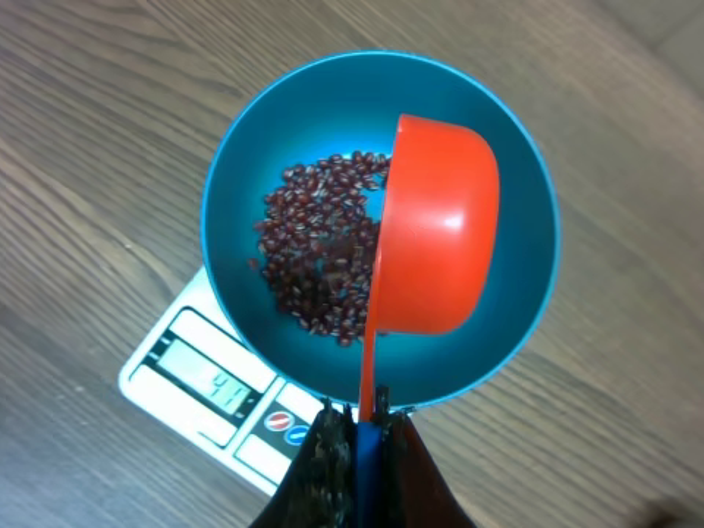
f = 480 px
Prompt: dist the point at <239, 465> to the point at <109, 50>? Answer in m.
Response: 0.270 metres.

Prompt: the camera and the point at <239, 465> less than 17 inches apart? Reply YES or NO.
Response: YES.

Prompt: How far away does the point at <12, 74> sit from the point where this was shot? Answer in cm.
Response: 29.9 centimetres.

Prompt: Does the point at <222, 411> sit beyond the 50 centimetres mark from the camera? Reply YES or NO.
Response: NO.

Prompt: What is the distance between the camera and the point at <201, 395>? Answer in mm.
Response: 277 millimetres.

